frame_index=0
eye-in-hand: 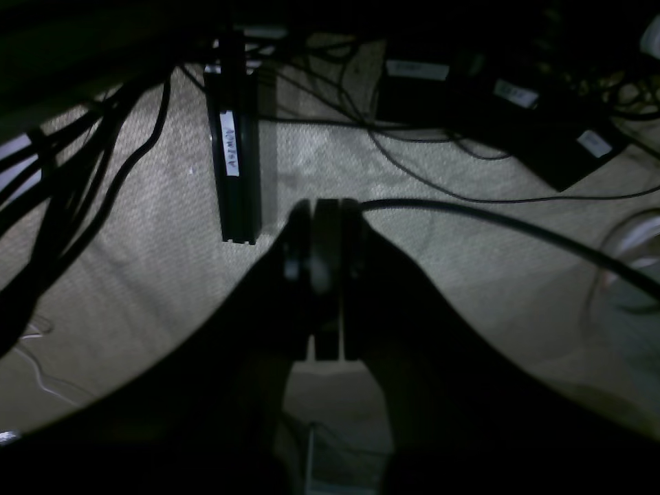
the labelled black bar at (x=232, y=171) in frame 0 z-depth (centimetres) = 61.0
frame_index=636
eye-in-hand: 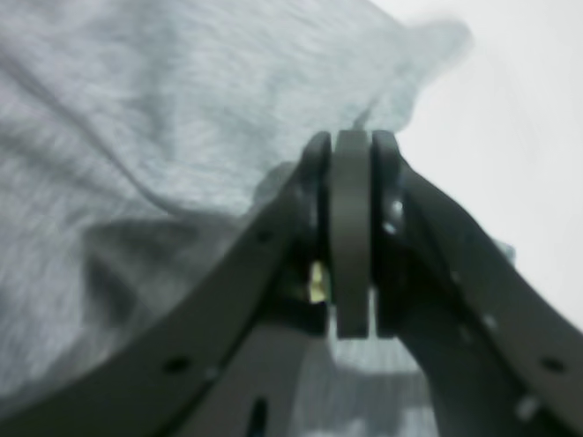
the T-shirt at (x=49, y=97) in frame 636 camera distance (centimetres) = 17.6
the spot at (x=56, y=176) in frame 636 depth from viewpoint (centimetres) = 17.7
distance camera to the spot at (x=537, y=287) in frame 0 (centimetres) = 76.1
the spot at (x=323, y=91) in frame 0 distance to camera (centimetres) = 56.4
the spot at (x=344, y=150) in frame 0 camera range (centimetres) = 61.9
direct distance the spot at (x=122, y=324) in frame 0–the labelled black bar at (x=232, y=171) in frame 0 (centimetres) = 54.4
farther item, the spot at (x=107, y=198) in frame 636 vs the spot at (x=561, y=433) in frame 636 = spot at (x=107, y=198) in frame 636
